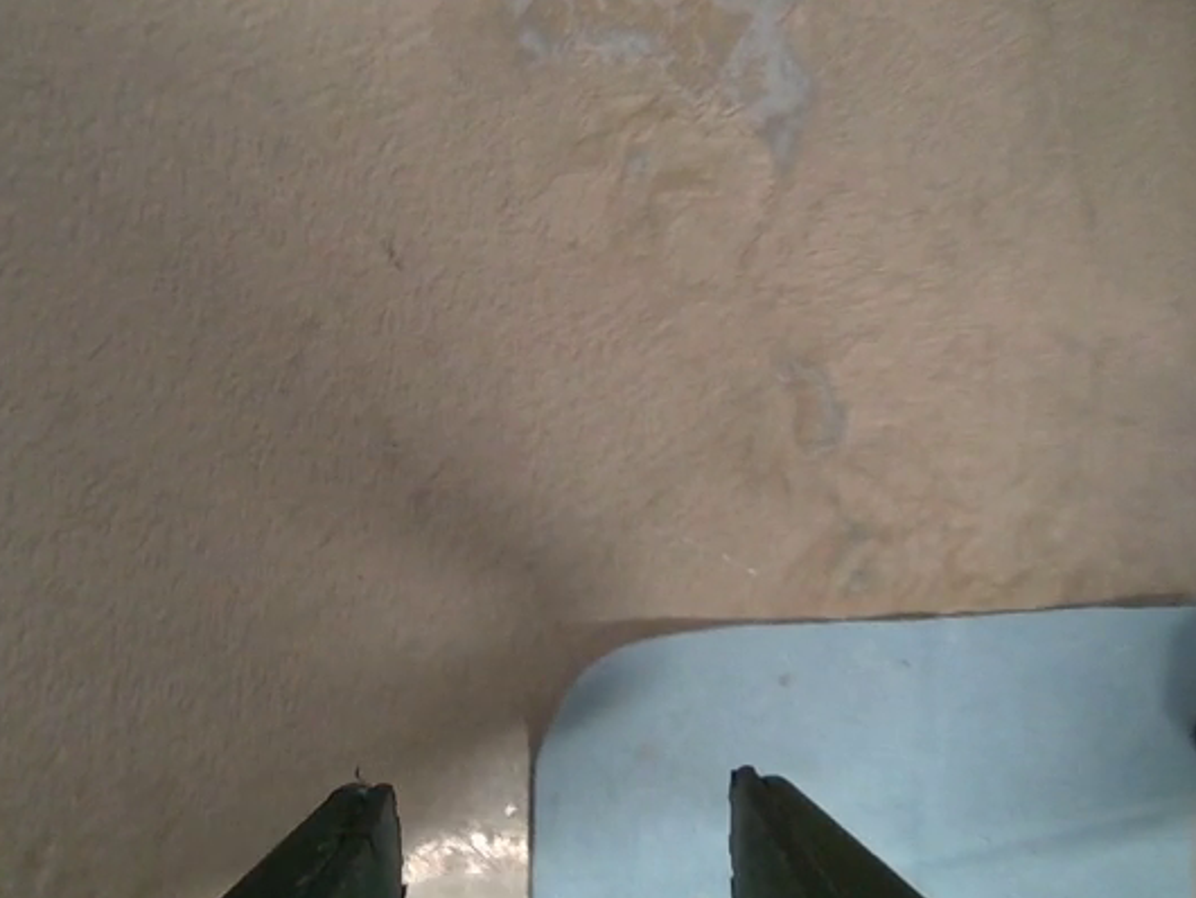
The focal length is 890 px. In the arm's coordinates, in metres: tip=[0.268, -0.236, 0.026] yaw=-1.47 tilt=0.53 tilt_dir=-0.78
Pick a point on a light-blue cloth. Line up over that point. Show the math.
Light-blue cloth: pixel (1009, 754)
Spot straight below the gripper: (507, 771)
Error right in the picture ≈ 0.087 m
Error up in the picture ≈ -0.013 m
Picture right, in the arm's axes = (cos(yaw), sin(yaw)) = (cos(-1.47), sin(-1.47)) = (0.101, -0.995)
Picture up, in the arm's axes = (-sin(yaw), cos(yaw)) = (0.995, 0.101)
Move = error right · picture right + error up · picture up = 0.087 · (0.101, -0.995) + (-0.013) · (0.995, 0.101) = (-0.004, -0.088) m
Target = tip + move = (0.268, -0.236) + (-0.004, -0.088) = (0.264, -0.324) m
Length of the move = √((-0.004)² + (-0.088)²) = 0.088 m
Lined up already (within 0.02 m)? 0.088 ≥ 0.02, so no
